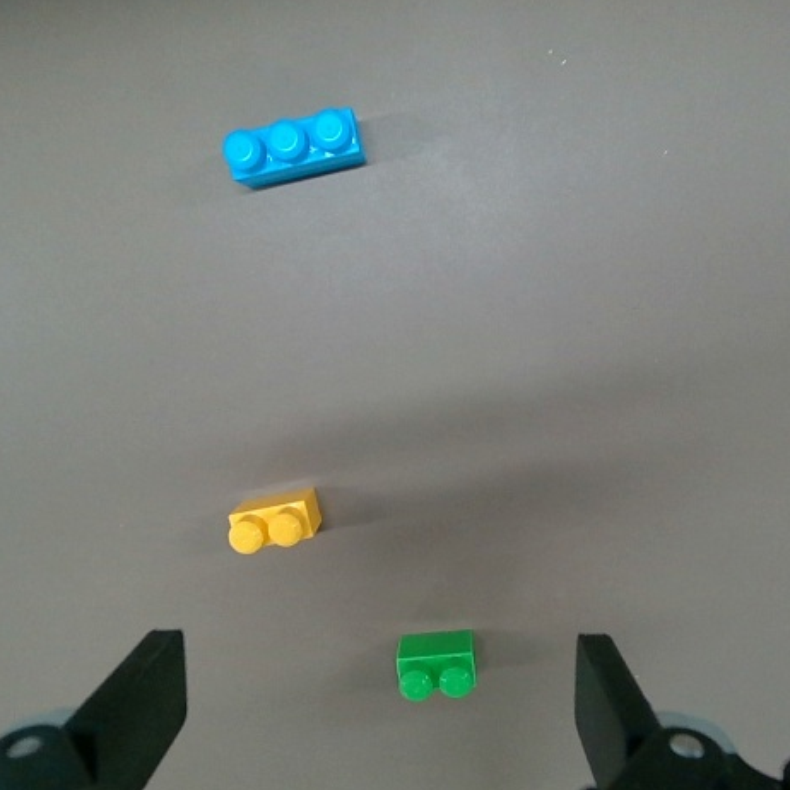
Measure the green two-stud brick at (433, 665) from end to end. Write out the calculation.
True size ≈ 6.2 cm
Endpoints: (397, 669), (473, 662)
Size in pixels = √((473 − 397)² + (669 − 662)²) = 76 px
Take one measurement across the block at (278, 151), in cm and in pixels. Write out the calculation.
True size ≈ 9.4 cm
Endpoints: (229, 163), (360, 133)
Size in pixels = √((360 − 229)² + (163 − 133)²) = 134 px
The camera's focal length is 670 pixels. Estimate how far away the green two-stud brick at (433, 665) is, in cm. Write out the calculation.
Depth = focal length × true size ÷ size in pixels = 670 × 6.2 ÷ 76 = 54.7 cm
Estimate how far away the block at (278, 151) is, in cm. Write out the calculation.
Depth = focal length × true size ÷ size in pixels = 670 × 9.4 ÷ 134 = 47.0 cm
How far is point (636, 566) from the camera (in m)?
0.555
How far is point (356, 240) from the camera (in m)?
0.518
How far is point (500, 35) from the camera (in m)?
0.491
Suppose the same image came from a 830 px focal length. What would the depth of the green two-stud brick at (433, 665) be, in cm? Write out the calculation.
Depth = focal length × true size ÷ size in pixels = 830 × 6.2 ÷ 76 = 67.7 cm
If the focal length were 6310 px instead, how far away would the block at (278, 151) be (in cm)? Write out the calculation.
Depth = focal length × true size ÷ size in pixels = 6310 × 9.4 ÷ 134 = 442.6 cm
